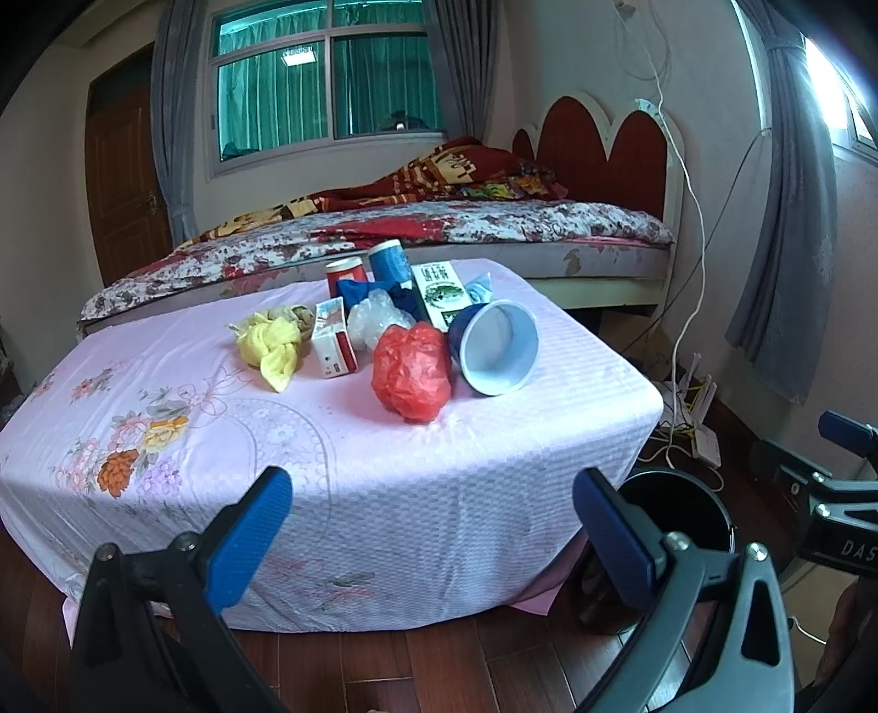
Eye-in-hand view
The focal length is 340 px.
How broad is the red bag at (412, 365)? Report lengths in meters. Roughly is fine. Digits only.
0.07
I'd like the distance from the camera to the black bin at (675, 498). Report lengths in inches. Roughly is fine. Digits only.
17
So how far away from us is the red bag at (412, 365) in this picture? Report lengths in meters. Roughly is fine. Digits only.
0.27
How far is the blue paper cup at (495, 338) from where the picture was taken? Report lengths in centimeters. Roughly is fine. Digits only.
32
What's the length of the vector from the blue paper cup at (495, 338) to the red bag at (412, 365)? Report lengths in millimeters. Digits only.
98
